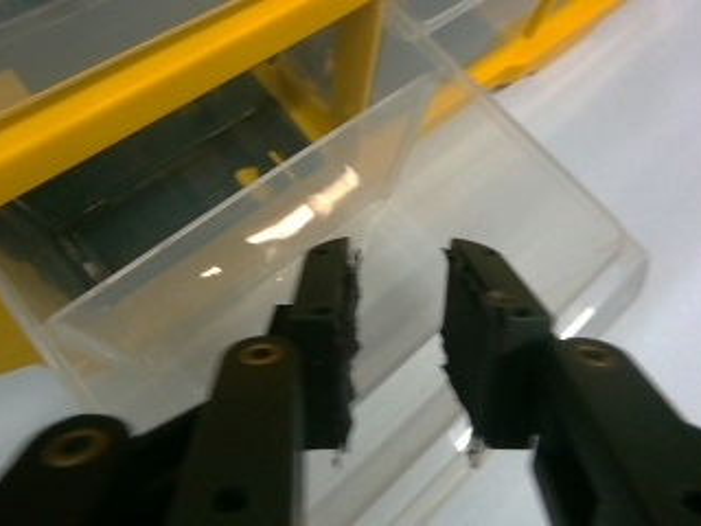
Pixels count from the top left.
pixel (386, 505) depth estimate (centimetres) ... 18.1
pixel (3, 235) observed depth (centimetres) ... 11.8
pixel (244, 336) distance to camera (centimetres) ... 19.5
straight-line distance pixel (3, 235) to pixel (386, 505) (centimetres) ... 15.5
